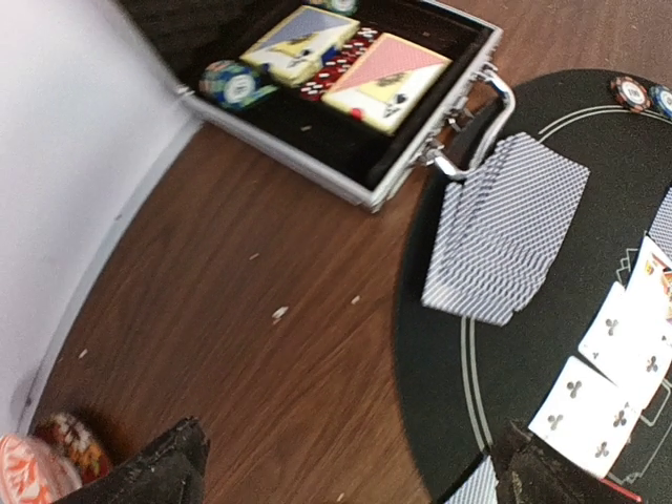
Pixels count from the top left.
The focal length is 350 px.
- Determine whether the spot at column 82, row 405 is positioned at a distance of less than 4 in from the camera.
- No.
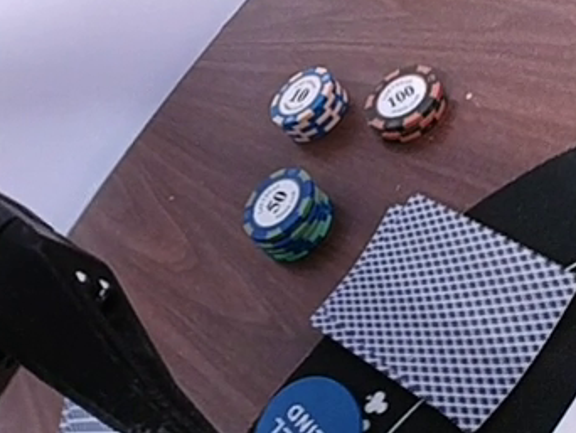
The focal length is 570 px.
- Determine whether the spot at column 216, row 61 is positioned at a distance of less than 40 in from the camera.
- Yes.
